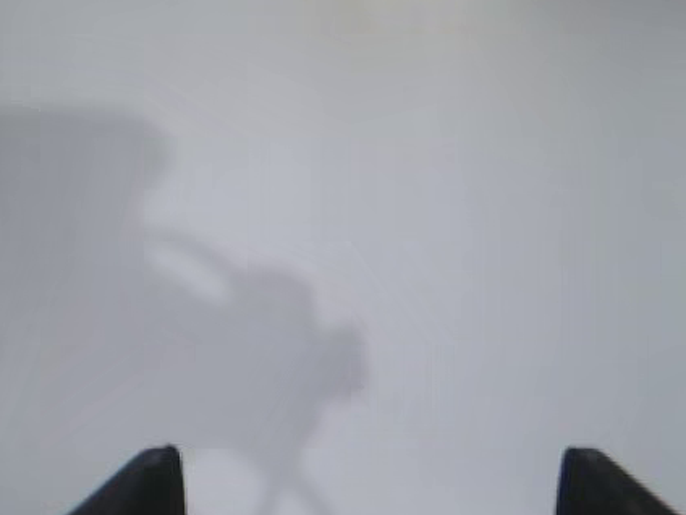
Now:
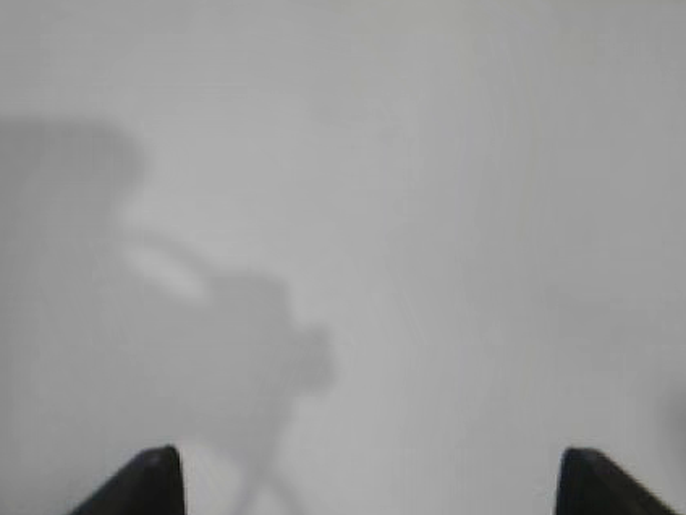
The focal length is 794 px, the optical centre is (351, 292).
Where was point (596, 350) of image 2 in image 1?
out of view
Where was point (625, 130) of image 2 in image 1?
[597, 274]
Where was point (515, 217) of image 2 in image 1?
[473, 386]
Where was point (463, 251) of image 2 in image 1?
[414, 431]
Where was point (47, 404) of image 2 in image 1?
out of view
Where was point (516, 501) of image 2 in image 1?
out of view
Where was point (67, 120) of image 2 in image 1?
out of view
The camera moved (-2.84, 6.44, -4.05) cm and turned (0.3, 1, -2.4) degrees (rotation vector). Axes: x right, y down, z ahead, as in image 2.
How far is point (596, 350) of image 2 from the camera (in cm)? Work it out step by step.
Match in image 1: out of view, so can't triangulate
Depth ≈ 30.4 cm
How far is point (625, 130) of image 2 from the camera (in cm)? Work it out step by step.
Match in image 1: (597, 274)
Lens distortion: small
With the camera's turn undone = (597, 274) rotated by (-0.3, -1, 2.4) degrees = (582, 288)
Parallax in y = 288 - 130 = 158 px
Pixels from centre = 288 - 292 = -4 px
Depth = (focal length × move down - pixels from centre × move ahead) / parallax = (794 × 6.44 - (-4) × (-4.05)) / 158 = (5113.36 - 16.2) / 158 = 5097.16 / 158 = 32.3 cm
